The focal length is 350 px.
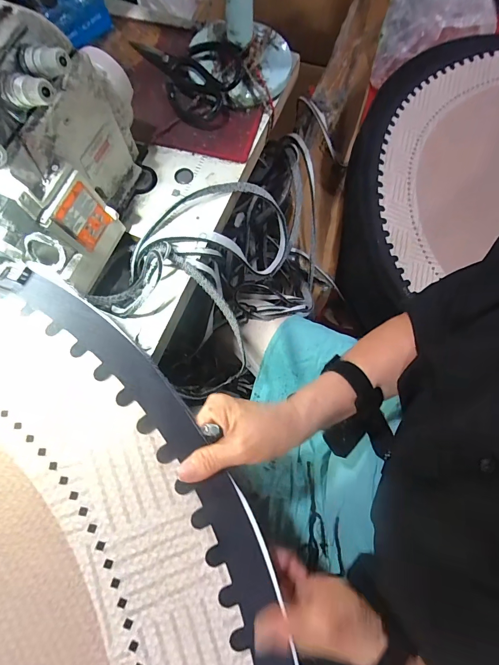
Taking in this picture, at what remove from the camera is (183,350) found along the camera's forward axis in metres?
0.946

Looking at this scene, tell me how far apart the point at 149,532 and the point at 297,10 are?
1175mm

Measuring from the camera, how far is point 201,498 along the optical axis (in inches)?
11.68

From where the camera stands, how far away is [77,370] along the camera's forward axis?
1.013 ft

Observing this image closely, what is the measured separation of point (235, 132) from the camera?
515 mm

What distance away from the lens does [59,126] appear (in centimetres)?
34.6

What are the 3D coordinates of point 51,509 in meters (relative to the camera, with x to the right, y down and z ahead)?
(-0.156, 0.139, 0.275)

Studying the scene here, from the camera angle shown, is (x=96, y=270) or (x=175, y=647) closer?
(x=175, y=647)

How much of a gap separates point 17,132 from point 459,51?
3.612ft

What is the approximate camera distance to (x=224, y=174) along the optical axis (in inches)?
19.54

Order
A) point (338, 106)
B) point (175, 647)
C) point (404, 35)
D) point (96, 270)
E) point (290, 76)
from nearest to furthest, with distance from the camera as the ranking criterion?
point (175, 647) < point (96, 270) < point (290, 76) < point (338, 106) < point (404, 35)

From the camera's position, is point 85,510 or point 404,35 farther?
point 404,35

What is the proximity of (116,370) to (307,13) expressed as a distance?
42.44 inches

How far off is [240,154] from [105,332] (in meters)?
0.333

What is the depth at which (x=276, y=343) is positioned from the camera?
1.966 feet

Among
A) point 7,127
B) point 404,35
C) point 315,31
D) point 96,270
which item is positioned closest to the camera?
point 7,127

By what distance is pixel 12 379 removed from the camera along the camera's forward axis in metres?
0.297

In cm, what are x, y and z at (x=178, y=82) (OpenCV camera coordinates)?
(-10.7, -37.5, 52.5)

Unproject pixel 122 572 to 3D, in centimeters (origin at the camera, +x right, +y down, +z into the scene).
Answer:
(-9.8, 18.7, 27.2)

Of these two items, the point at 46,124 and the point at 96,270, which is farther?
the point at 96,270

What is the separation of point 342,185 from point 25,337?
2.618ft

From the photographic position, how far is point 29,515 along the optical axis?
0.271 metres

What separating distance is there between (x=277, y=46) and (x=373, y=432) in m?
0.585
